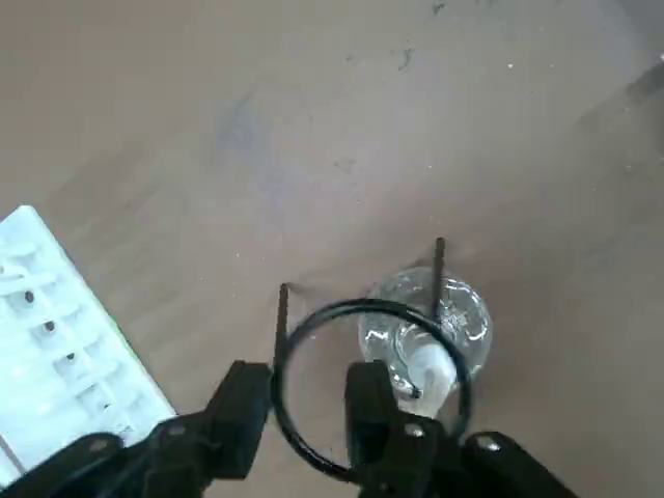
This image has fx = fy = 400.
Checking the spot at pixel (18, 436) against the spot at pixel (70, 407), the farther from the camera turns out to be the spot at pixel (70, 407).
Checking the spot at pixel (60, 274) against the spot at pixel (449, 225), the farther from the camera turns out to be the spot at pixel (60, 274).
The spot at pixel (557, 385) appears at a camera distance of 10.7 in.
